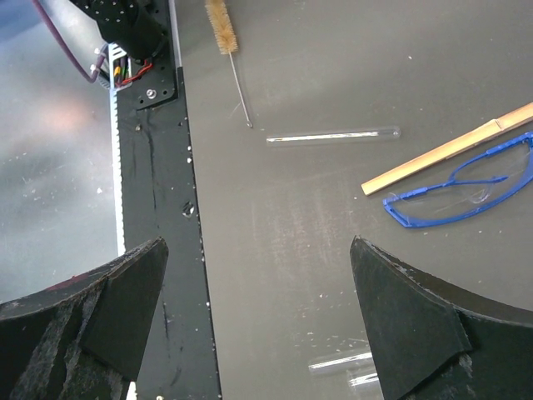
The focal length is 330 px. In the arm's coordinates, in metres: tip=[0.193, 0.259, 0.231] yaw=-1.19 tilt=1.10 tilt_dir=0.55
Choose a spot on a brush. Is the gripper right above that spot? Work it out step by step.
Brush: pixel (225, 32)
Spot straight below the gripper: (322, 260)
Offset right in the picture ≈ -0.117 m
Offset up in the picture ≈ 0.298 m
Picture right, in the arm's axes = (cos(yaw), sin(yaw)) = (cos(-1.19), sin(-1.19)) = (0.372, -0.928)
Picture up, in the arm's axes = (-sin(yaw), cos(yaw)) = (0.928, 0.372)
Move = offset right × picture right + offset up × picture up = -0.117 × (0.372, -0.928) + 0.298 × (0.928, 0.372) = (0.233, 0.219) m
New position = tip + move = (0.193, 0.259) + (0.233, 0.219) = (0.426, 0.478) m
Length of the move = √(0.233² + 0.219²) = 0.320 m
Lined up (within 0.02 m)? 0.320 ≥ 0.02, so no
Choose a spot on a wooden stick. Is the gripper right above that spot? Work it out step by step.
Wooden stick: pixel (519, 117)
Spot straight below the gripper: (322, 260)
Offset right in the picture ≈ 0.191 m
Offset up in the picture ≈ 0.129 m
Picture right, in the arm's axes = (cos(yaw), sin(yaw)) = (cos(-1.19), sin(-1.19)) = (0.372, -0.928)
Picture up, in the arm's axes = (-sin(yaw), cos(yaw)) = (0.928, 0.372)
Move = offset right × picture right + offset up × picture up = 0.191 × (0.372, -0.928) + 0.129 × (0.928, 0.372) = (0.191, -0.129) m
New position = tip + move = (0.193, 0.259) + (0.191, -0.129) = (0.384, 0.130) m
Length of the move = √(0.191² + (-0.129)²) = 0.230 m
Lined up (within 0.02 m)? 0.230 ≥ 0.02, so no
